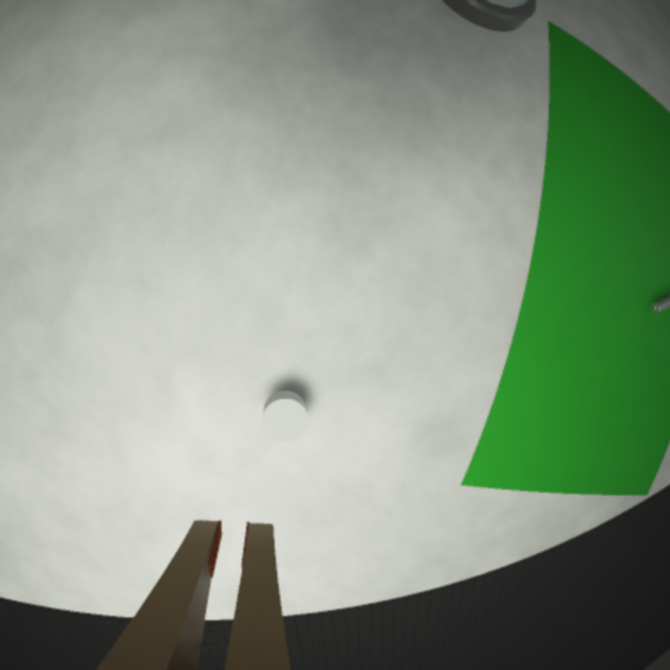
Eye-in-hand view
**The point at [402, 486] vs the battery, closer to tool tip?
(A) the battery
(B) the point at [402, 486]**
B

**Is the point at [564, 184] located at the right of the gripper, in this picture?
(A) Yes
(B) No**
A

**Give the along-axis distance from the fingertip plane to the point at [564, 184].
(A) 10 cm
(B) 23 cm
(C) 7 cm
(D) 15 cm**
D

